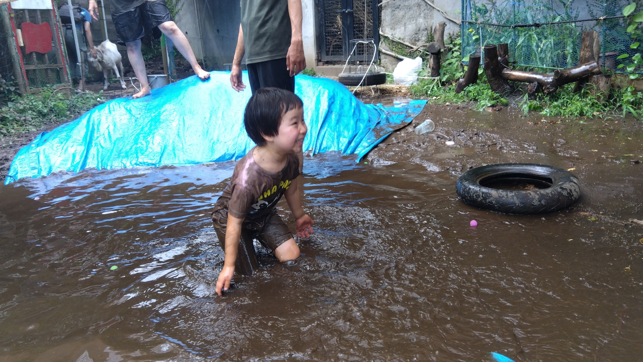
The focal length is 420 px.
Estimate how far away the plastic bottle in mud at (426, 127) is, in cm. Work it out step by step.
Edges: (414, 130), (434, 123)
True span ~ 26.2 cm
Span in the image = sqrt((434 - 414)**2 + (130 - 123)**2) = 21 px
Depth = focal length * true span / span in the image = 420 * 26.2 / 21 = 524.0 cm
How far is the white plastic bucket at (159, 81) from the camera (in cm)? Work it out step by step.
Edges: (148, 81), (169, 81)
True span ~ 30.6 cm
Span in the image = 169 - 148 = 21 px
Depth = focal length * true span / span in the image = 420 * 30.6 / 21 = 612.0 cm
